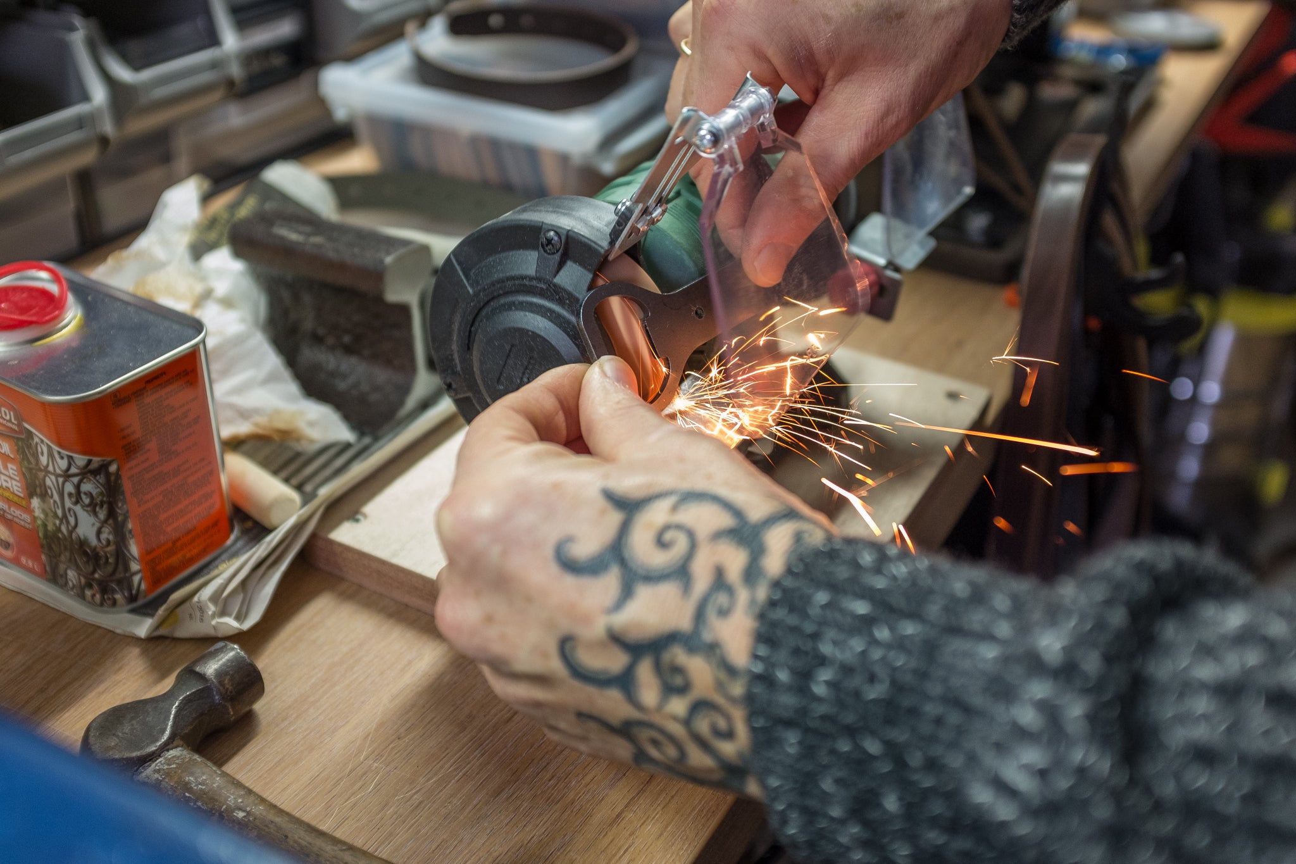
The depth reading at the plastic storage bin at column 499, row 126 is 109 cm.
